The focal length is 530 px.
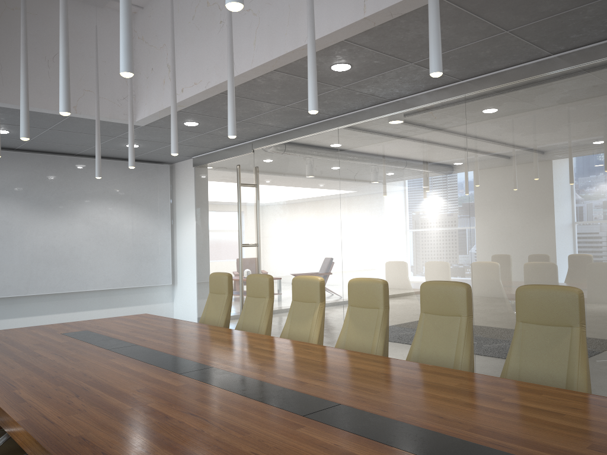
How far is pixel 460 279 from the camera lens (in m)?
5.94

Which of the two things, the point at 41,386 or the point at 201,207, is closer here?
the point at 41,386

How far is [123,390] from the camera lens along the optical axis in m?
3.06

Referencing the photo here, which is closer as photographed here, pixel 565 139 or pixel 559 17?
pixel 559 17

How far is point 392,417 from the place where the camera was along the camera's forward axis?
2.47 metres

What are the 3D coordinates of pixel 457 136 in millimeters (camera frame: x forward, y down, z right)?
(5973, -1034, 1748)

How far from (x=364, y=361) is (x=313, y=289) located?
156 cm

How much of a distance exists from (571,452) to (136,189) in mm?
9585

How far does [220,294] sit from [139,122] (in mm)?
2790

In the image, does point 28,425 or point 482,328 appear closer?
point 28,425

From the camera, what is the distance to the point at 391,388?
2946mm

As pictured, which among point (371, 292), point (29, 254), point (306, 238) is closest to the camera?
point (371, 292)

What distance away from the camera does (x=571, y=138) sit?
16.6 feet

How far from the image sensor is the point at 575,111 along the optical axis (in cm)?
502

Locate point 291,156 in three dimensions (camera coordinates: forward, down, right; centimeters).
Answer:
(816, -111, -19)

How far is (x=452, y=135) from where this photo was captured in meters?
6.02

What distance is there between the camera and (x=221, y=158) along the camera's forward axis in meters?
9.58

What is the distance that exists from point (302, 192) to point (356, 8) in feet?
13.0

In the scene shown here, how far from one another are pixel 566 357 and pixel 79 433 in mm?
2834

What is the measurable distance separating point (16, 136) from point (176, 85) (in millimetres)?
3345

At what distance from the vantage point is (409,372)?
130 inches

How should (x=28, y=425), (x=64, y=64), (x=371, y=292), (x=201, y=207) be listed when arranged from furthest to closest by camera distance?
(x=201, y=207) → (x=371, y=292) → (x=64, y=64) → (x=28, y=425)

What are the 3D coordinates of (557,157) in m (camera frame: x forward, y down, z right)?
(5.14, -0.68, 2.49)
